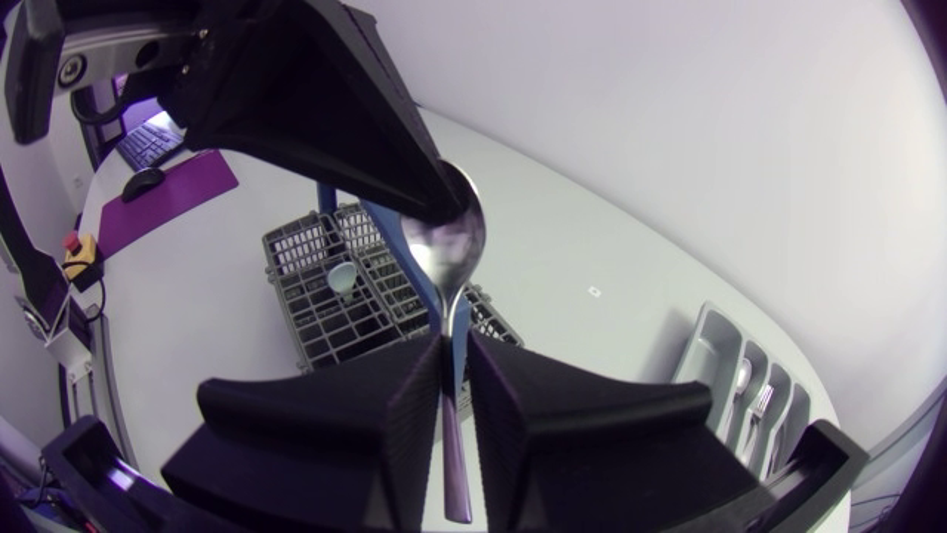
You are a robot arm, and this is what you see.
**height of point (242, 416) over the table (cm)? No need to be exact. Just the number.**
28

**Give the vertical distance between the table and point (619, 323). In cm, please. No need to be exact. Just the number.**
0

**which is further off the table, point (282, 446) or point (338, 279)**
point (282, 446)

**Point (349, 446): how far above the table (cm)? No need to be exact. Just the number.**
28

